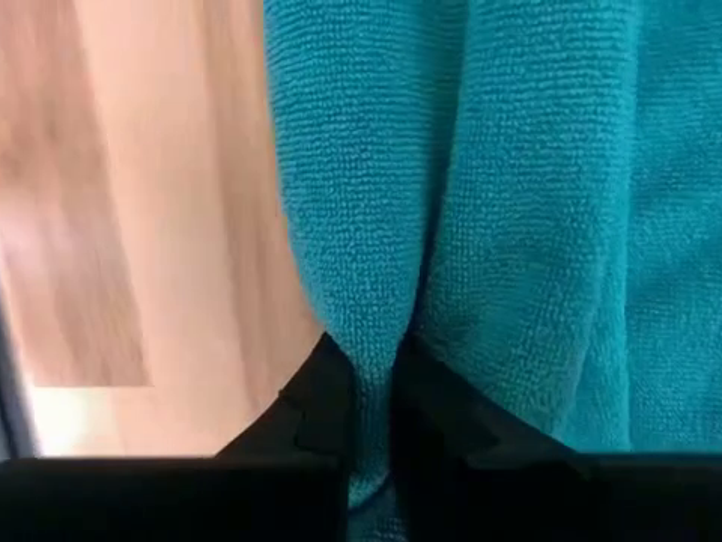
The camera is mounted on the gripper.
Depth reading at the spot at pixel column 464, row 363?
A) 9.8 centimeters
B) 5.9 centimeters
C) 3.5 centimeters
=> A)
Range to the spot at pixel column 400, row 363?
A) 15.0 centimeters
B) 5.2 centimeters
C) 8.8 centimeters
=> C)
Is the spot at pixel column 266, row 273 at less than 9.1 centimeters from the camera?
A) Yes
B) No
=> B)
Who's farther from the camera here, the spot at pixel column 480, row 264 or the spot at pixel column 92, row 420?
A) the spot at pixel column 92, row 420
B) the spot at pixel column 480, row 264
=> A)
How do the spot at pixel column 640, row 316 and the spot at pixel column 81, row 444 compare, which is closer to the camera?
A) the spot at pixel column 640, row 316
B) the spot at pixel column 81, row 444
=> A)
